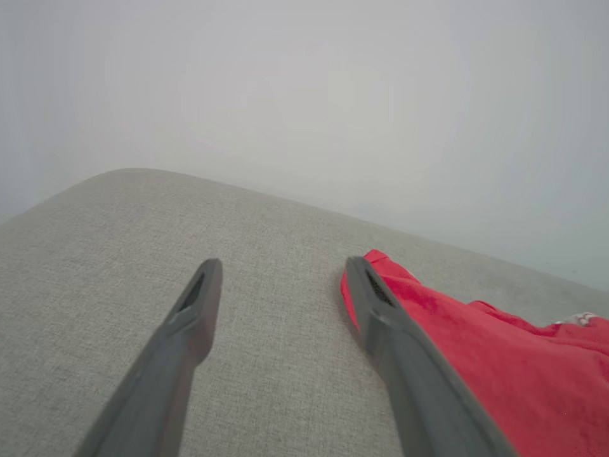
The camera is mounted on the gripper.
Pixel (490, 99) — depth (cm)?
Depth: 56.2 cm.
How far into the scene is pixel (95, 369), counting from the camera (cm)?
18.9 cm or so.
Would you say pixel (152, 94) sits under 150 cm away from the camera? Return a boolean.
true
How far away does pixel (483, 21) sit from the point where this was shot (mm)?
512 mm, roughly.
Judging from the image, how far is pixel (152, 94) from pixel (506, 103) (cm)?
~65.8 cm
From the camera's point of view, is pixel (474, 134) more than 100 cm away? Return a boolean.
false
